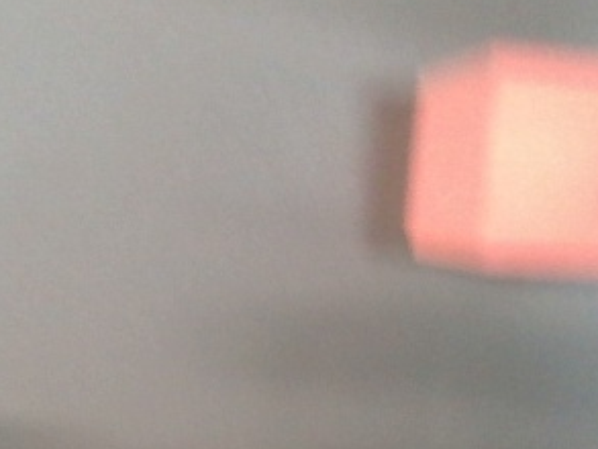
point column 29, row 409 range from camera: 11.3 in
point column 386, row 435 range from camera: 12.7 in
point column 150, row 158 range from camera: 11.6 in
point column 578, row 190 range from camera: 10.4 in
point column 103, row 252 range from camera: 11.5 in
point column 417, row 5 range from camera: 12.5 in
